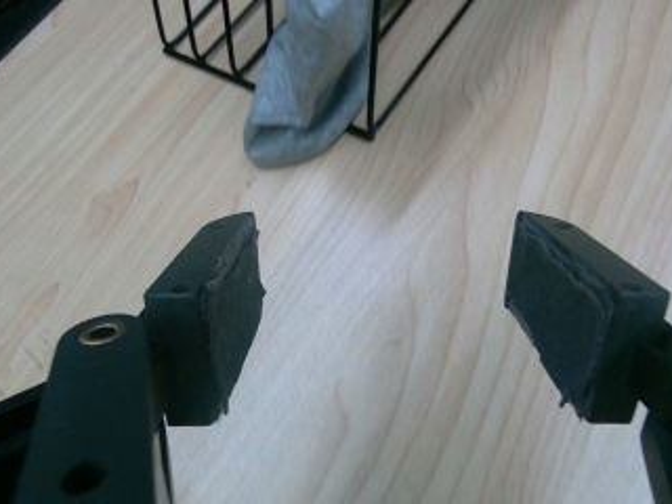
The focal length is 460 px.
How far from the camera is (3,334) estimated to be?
0.23m

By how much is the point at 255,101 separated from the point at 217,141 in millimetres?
40

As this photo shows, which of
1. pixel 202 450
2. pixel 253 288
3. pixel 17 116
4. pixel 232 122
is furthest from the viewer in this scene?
pixel 17 116

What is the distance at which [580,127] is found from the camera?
0.652ft

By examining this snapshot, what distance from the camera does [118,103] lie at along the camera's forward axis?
0.933 ft

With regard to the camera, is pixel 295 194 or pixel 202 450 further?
pixel 295 194

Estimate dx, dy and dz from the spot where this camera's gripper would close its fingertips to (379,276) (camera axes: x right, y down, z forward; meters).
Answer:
(0.004, 0.008, 0.084)

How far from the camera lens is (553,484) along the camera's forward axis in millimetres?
148

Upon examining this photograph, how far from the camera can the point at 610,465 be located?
146 millimetres

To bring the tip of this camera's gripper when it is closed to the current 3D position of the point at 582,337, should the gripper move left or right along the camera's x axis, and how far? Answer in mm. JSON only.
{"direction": "right", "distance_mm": 30}

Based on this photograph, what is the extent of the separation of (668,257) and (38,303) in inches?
11.28

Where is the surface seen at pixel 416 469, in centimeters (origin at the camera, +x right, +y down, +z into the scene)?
(2.9, 7.8, 16.1)

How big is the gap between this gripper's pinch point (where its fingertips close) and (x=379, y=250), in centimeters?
8.9

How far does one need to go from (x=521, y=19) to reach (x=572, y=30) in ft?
0.09

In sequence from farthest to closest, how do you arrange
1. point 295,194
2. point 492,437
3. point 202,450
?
point 295,194 → point 202,450 → point 492,437

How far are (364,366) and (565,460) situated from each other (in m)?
0.08

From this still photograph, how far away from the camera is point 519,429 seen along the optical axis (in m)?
0.16

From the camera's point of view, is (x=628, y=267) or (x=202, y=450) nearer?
(x=628, y=267)

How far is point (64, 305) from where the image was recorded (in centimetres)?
23.1

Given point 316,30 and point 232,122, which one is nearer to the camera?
point 316,30

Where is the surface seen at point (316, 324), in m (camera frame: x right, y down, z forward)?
(-0.008, 0.031, 0.193)

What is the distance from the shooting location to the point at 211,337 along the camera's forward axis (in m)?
0.08

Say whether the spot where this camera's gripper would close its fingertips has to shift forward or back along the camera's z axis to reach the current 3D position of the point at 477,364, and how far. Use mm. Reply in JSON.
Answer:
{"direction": "forward", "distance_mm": 59}

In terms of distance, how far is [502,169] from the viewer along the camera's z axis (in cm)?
20.1

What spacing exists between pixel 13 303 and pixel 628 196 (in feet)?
0.97

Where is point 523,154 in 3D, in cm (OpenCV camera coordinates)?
(8.4, -4.4, 20.1)

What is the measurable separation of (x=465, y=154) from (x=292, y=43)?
91 mm
